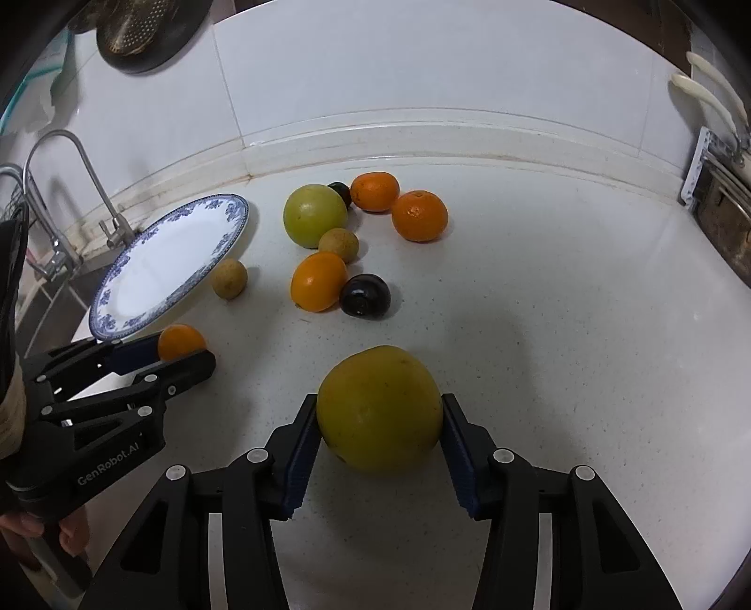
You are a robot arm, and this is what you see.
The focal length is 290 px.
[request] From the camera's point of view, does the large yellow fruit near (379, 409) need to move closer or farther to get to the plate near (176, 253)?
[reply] farther
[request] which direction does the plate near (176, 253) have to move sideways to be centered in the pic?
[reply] right
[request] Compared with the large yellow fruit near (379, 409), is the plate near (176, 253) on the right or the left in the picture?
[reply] left
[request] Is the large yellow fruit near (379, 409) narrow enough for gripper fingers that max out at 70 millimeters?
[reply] yes
